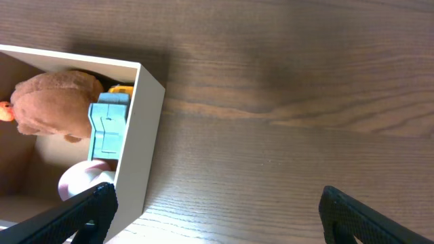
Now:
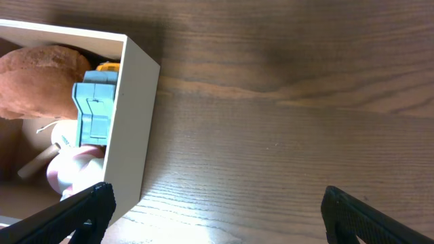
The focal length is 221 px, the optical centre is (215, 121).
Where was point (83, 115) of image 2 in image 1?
[96, 132]
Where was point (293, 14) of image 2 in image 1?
[283, 45]
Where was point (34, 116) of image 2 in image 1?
[48, 132]
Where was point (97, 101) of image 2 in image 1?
[110, 119]
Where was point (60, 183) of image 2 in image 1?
[70, 194]
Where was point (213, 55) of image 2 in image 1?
[213, 80]
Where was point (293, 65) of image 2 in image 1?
[284, 89]
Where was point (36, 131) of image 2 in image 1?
[49, 147]
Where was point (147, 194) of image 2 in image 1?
[149, 208]
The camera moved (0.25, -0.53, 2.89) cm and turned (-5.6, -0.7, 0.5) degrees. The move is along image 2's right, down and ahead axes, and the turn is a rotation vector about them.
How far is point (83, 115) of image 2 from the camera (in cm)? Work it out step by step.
Match in image 1: (96, 132)
Lens distortion: small
Corrected for the turn = (96, 132) rotated by (5.6, 0.7, -0.5) degrees = (100, 111)
Parallax in x = 100 - 83 = 17 px
Pixels from centre = 100 - 215 = -115 px
Depth = (focal length * move right - pixels from centre * move ahead) / parallax = (221 * 0.25 - (-115) * 2.89) / 17 = (55.25 - (-332.35)) / 17 = 387.6 / 17 = 22.8 cm
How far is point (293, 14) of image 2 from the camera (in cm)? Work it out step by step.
Match in image 1: (283, 45)
Lens distortion: small
Corrected for the turn = (283, 45) rotated by (5.6, 0.7, -0.5) degrees = (288, 19)
Parallax in x = 288 - 293 = -5 px, too small to triangulate
Estimated depth ~ 28.9 cm
